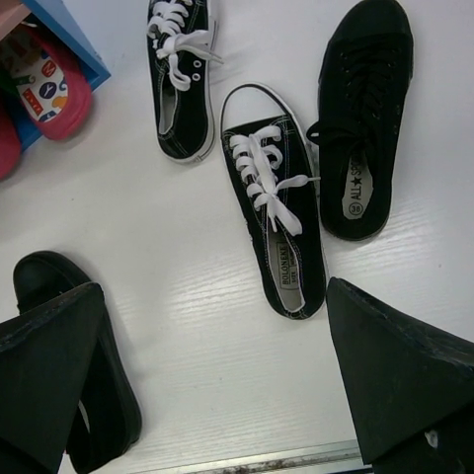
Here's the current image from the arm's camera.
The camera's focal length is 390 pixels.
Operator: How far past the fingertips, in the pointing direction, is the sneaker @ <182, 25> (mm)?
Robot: Approximately 379 mm.
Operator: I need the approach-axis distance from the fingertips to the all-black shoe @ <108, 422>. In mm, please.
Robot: 30 mm forward.
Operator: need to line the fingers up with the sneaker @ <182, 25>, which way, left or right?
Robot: That's left.
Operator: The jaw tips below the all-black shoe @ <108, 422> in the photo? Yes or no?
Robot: No.
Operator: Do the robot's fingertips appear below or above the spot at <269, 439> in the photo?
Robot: The robot's fingertips appear above the spot at <269, 439> in the photo.
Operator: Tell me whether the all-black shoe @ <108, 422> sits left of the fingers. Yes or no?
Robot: Yes
